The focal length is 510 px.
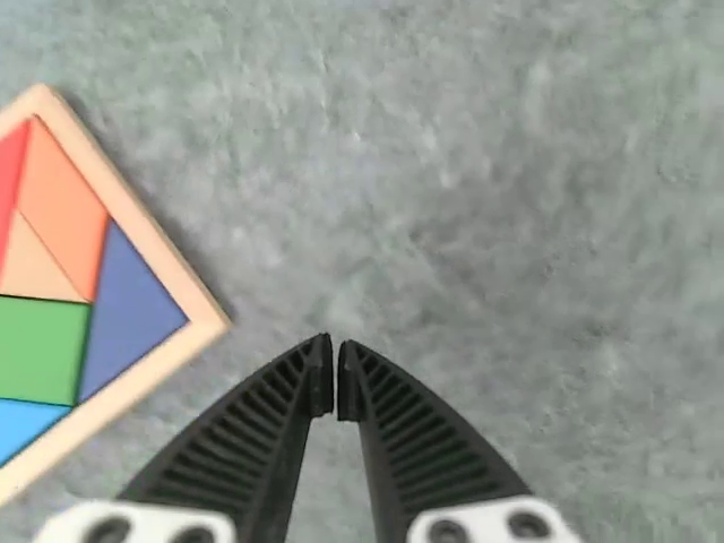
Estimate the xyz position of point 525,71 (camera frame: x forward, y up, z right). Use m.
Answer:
(0.195, 0.076, 0.058)

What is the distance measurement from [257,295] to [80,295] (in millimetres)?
65

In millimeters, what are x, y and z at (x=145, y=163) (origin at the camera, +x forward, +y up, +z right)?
(198, 42, -88)

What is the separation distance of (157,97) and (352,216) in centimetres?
9.0

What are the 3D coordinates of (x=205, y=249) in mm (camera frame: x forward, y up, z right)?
(195, 9, -64)

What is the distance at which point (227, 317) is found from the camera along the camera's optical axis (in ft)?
0.631

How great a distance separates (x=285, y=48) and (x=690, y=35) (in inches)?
6.08

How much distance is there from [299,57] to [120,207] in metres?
0.089

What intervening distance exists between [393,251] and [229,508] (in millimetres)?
125

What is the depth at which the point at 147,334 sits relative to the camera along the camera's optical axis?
188 millimetres

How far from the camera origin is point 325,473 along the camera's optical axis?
0.605 ft

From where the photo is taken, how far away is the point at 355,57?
7.78 inches

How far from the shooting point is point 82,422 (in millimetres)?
189

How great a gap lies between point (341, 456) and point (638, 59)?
18.5cm

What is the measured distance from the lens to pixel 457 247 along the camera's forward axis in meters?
0.190

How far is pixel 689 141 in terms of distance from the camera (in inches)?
7.44

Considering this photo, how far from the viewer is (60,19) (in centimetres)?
20.6

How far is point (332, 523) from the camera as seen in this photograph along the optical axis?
0.182 m
